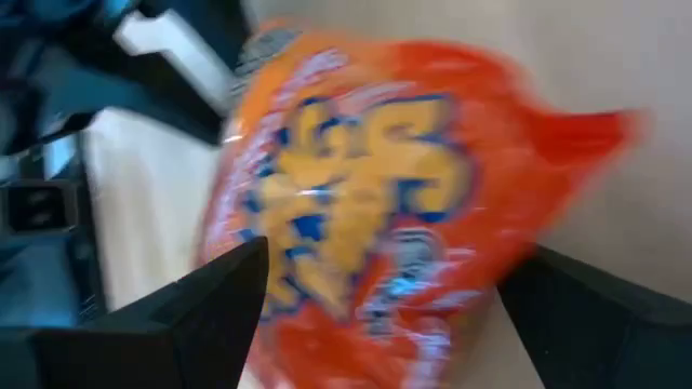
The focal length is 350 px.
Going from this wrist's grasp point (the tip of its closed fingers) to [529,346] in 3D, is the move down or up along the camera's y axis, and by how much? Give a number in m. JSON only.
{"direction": "down", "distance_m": 0.020}

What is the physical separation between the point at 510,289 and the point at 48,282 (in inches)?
14.35

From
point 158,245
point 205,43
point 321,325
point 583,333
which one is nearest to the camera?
point 583,333

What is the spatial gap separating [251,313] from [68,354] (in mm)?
53

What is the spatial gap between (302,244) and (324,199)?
0.048 ft

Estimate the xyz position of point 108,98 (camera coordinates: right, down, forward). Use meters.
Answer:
(-0.097, -0.040, 0.145)

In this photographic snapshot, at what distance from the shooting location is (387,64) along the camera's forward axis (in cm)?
8.8

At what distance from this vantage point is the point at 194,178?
200 mm

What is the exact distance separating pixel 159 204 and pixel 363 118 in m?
0.184

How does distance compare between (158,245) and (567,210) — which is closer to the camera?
(567,210)

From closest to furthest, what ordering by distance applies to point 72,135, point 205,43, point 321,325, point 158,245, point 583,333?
point 583,333 < point 321,325 < point 205,43 < point 158,245 < point 72,135

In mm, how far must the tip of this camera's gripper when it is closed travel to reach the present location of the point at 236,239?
44

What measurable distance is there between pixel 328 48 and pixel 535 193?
66mm

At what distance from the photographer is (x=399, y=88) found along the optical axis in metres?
0.084

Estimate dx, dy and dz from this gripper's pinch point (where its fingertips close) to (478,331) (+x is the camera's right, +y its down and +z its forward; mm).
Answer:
(32, 24, 0)

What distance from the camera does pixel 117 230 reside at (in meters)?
0.260

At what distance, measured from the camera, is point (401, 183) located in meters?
0.081

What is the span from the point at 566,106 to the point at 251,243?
0.094 m

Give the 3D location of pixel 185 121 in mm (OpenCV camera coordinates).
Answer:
(-68, -32, 151)

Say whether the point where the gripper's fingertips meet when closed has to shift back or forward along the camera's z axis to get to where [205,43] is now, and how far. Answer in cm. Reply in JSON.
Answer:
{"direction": "forward", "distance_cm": 2.6}

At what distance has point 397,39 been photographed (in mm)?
125

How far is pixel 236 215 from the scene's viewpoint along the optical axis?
0.361 ft

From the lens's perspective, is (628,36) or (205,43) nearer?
(628,36)

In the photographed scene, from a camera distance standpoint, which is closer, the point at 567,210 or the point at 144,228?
the point at 567,210

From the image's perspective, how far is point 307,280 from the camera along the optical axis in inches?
3.77

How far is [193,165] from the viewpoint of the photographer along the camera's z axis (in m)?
0.200

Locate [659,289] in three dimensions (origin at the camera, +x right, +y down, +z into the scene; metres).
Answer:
(0.077, 0.023, 0.085)
